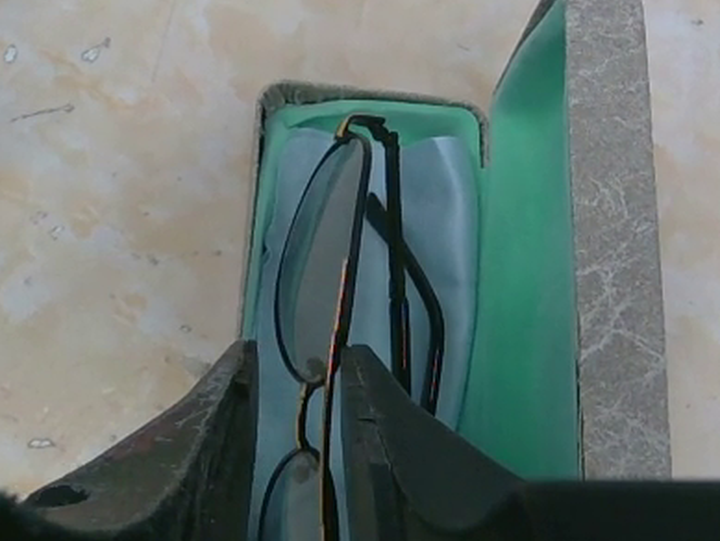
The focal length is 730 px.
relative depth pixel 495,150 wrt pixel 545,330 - 2.1 in
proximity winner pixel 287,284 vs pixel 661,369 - pixel 661,369
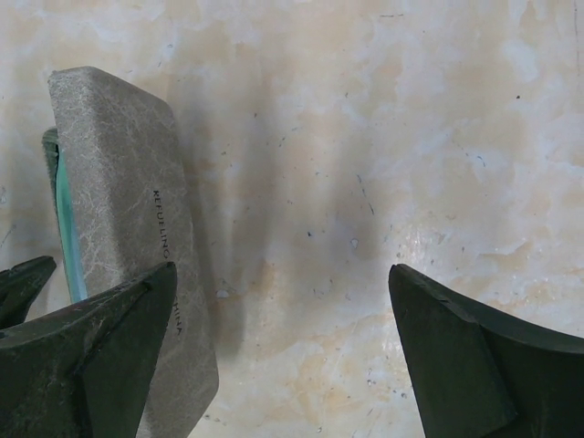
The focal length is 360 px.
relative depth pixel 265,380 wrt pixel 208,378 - 1.1 in
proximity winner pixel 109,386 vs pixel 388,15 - pixel 109,386
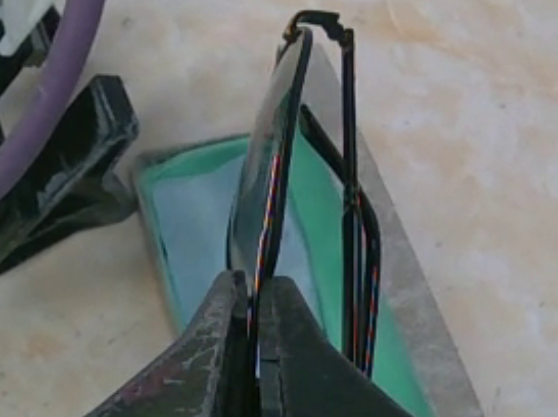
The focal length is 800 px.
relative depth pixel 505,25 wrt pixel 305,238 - 4.0 in
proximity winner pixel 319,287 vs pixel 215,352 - pixel 215,352
